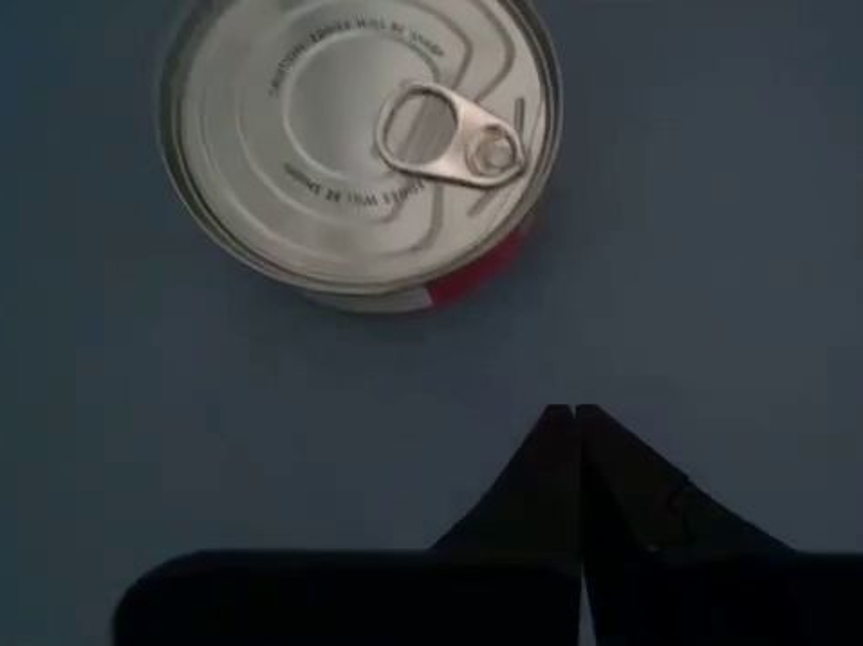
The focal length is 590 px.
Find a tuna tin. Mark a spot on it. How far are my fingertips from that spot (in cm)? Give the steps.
Where the fingertips would meet: at (571, 429), depth ~ 10.9 cm
Tuna tin: at (361, 147), depth ~ 12.5 cm
Ahead = object depth - fingertip depth = 12.5 - 10.9 = 1.6 cm
Right of the fingertips ~ -4.3 cm
Down from the fingertips ~ -5.8 cm
Total distance = sqrt(ahead**2 + right**2 + down**2) = sqrt(1.6**2 + (-4.3)**2 + (-5.8)**2) = 7.4 cm
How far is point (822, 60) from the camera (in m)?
0.168
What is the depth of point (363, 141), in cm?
12.6
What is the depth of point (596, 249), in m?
0.156
